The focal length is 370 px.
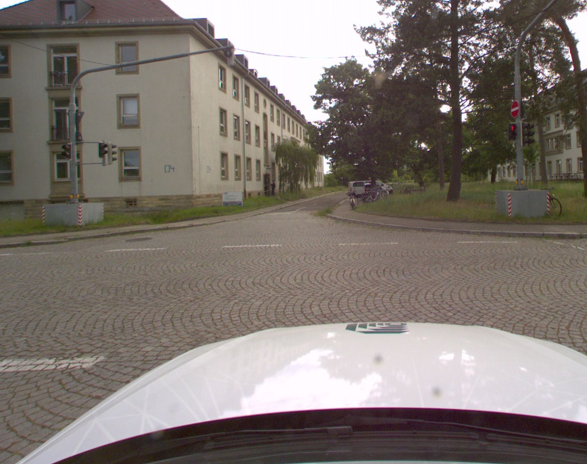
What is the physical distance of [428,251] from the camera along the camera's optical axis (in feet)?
25.5

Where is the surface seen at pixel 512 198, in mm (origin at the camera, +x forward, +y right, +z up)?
(11493, 7441, 1047)

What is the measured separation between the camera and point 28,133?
2810 centimetres

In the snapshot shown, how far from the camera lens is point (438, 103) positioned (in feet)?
57.8

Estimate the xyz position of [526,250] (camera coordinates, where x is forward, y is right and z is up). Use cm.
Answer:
(706, 484, -43)

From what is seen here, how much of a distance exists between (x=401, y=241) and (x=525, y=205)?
5.62 m

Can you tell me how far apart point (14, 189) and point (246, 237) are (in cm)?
2374

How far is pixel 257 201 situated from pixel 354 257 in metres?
22.5

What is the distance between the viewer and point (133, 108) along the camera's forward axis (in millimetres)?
26786

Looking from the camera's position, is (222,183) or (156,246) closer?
(156,246)

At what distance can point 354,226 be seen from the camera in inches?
538

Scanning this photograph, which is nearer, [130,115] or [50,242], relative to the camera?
[50,242]

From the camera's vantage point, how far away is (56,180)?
28267 mm

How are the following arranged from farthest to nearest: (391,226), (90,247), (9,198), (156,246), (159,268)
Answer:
1. (9,198)
2. (391,226)
3. (90,247)
4. (156,246)
5. (159,268)

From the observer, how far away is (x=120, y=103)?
2668 centimetres

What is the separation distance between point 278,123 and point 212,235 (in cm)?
3797

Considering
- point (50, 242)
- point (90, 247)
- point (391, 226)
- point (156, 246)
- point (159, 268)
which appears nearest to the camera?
point (159, 268)

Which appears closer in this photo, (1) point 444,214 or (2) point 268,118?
(1) point 444,214

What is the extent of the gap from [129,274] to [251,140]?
31.4 m

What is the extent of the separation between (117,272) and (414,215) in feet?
35.0

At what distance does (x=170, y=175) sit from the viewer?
86.6 ft

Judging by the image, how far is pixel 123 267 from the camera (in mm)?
8237

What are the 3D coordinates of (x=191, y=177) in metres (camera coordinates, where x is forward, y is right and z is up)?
(26.18, -6.35, 3.62)
